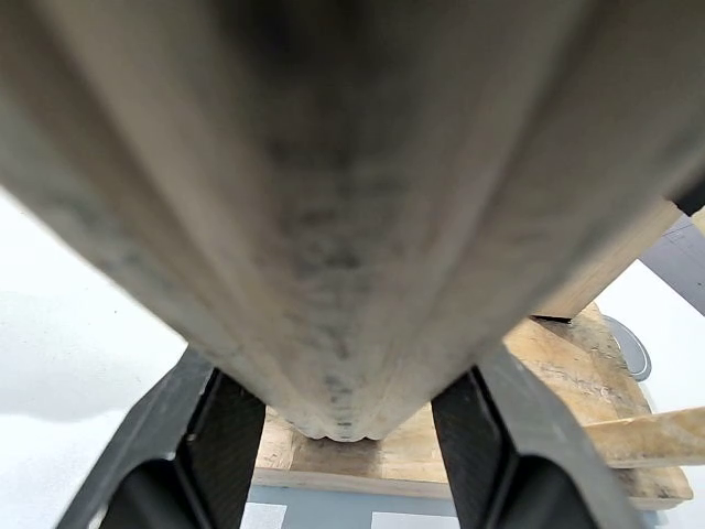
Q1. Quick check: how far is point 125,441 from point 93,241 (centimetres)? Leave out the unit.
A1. 3.6

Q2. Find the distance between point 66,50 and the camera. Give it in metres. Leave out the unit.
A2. 0.031

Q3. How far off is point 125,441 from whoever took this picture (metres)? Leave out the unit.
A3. 0.057

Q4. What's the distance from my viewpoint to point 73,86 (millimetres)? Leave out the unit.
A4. 33

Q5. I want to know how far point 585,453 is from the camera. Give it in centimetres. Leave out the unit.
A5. 5.5

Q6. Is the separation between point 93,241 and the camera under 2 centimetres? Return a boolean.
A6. false

